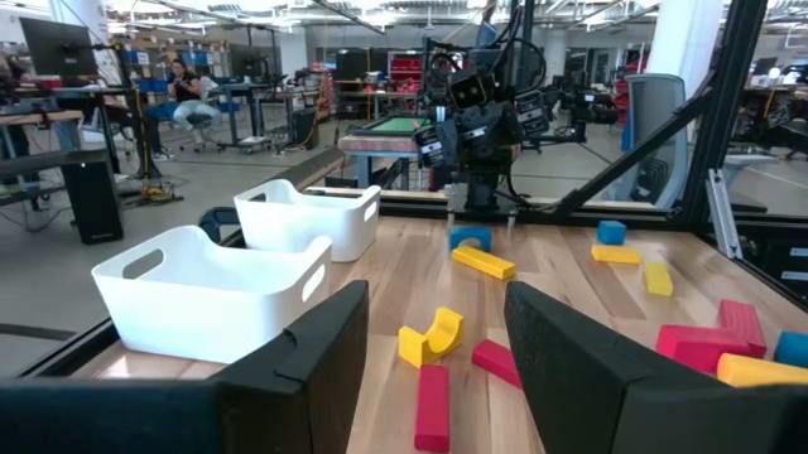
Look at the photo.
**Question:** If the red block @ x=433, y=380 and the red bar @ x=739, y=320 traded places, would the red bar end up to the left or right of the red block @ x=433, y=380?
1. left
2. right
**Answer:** 1.

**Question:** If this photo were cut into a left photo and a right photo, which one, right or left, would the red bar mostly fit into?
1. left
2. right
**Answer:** 2.

